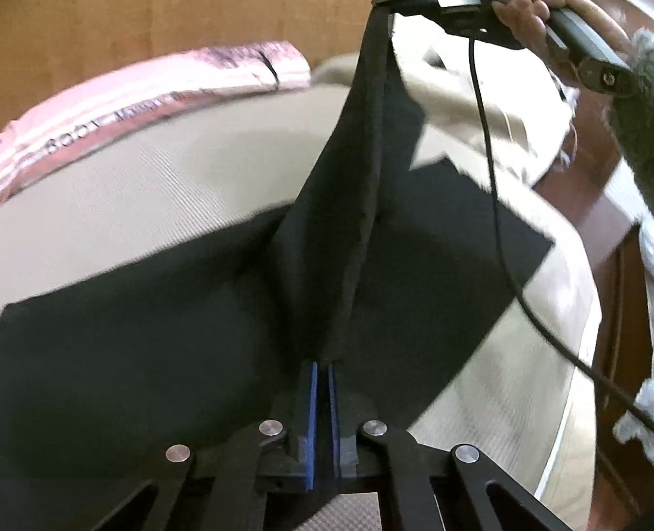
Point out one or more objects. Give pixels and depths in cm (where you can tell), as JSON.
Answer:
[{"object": "black cable", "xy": [498, 233]}, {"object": "pink striped package", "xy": [123, 104], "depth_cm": 30.9}]

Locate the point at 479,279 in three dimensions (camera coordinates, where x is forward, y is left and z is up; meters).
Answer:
(0.230, -0.129, -0.009)

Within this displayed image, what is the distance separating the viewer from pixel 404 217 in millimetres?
264

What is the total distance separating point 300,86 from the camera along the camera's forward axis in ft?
1.677

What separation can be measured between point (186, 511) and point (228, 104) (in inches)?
21.21

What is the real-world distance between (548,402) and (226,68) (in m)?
0.601

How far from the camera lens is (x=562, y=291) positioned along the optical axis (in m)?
0.242

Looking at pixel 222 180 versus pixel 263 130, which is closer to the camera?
pixel 222 180

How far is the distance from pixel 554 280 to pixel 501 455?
0.205 metres

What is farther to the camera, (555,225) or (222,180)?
(555,225)

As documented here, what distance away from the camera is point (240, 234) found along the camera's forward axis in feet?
0.690

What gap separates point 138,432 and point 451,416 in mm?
185

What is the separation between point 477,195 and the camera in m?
0.323

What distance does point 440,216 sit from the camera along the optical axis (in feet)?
0.911

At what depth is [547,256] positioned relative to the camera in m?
0.276

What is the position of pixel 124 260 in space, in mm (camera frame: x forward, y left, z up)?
(207, 167, 7)

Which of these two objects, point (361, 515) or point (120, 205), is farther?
point (120, 205)

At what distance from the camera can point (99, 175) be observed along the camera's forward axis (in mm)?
280
